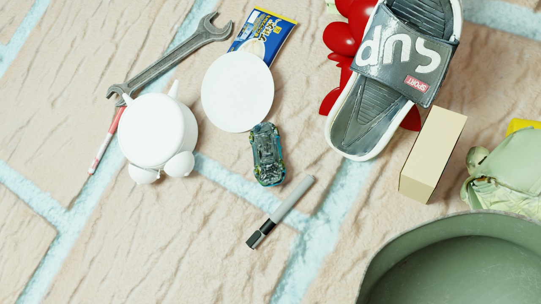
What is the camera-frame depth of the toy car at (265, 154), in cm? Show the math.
Edges: (260, 122), (272, 186)
Physical size across the line of sight ~ 10.0 cm
Size in the image = sqrt((272 - 260)**2 + (186 - 122)**2) = 65 px
Focal length ~ 390 px
Distance = focal length * physical size / size in the image = 390 * 10.0 / 65 = 60.0 cm
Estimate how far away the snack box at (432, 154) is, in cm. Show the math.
Edges: (450, 110), (409, 197)
Physical size across the line of sight ~ 12.1 cm
Size in the image = sqrt((450 - 409)**2 + (197 - 110)**2) = 96 px
Distance = focal length * physical size / size in the image = 390 * 12.1 / 96 = 49.2 cm
